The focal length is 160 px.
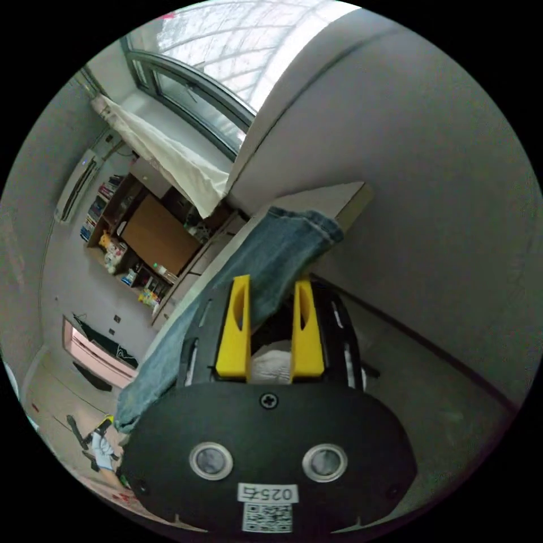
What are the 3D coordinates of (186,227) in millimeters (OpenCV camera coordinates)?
(-813, -477, 1326)

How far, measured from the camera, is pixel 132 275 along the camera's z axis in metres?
1.492

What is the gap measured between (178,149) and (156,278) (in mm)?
1388

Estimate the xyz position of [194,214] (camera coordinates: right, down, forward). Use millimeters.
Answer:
(-748, -605, 1351)

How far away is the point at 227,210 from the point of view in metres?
1.421

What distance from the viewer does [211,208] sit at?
41.59 inches

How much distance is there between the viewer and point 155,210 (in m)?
1.224

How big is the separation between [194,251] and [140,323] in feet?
5.079

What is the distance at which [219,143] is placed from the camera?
3.447 ft

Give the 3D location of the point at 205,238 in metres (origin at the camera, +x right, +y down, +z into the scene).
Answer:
(-0.659, -0.383, 1.437)

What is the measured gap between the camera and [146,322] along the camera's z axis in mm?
1862

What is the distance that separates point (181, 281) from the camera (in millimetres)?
1330

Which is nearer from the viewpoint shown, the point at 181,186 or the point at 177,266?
the point at 181,186

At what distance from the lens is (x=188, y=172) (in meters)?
0.926

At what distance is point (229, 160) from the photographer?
119.1 centimetres

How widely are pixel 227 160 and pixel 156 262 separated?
119.0cm

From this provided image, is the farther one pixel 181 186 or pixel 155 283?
pixel 155 283

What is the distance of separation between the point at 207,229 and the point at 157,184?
736 millimetres

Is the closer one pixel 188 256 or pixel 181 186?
pixel 181 186

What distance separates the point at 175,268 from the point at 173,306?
37.2 centimetres

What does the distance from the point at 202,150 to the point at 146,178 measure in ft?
2.143
